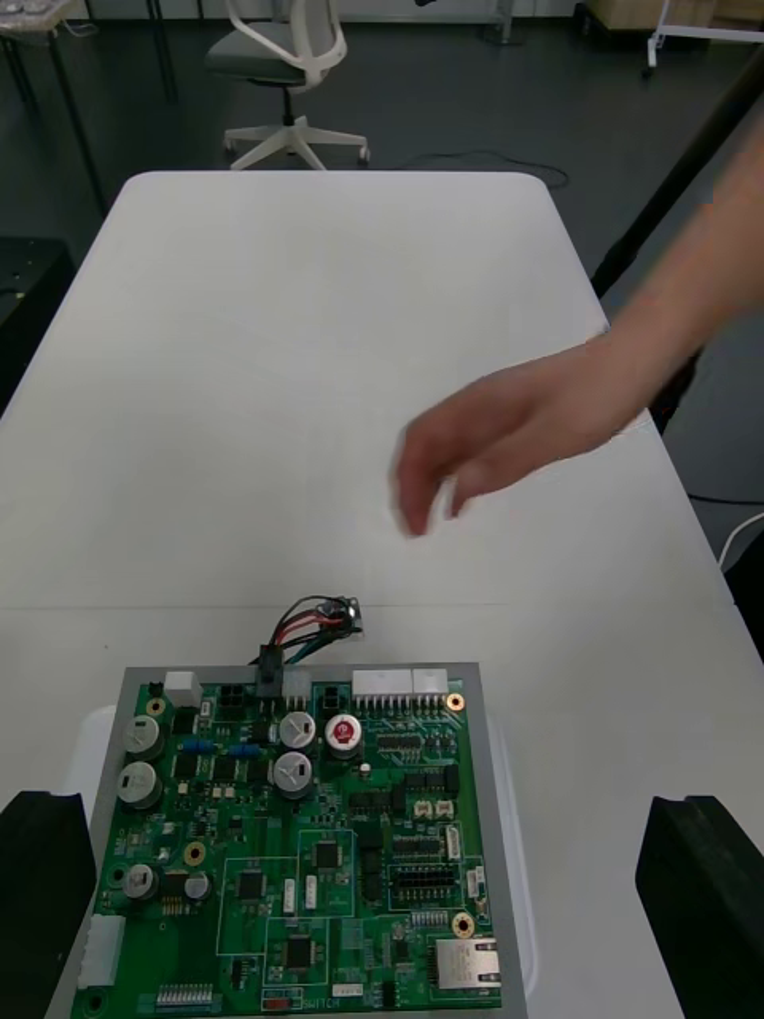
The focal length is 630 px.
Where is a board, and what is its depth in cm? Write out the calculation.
Position in the image: (378, 868)
Opposite edges: (106, 852), (481, 842)
Span in pixels = √((481 − 106)² + (852 − 842)²) = 375 px
True span ≈ 17.2 cm
Distance from the camera = focal length × true span / span in pixels = 630 × 17.2 / 375 = 28.9 cm
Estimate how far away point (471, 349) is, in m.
0.768
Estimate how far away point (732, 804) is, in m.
0.431
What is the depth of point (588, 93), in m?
3.571
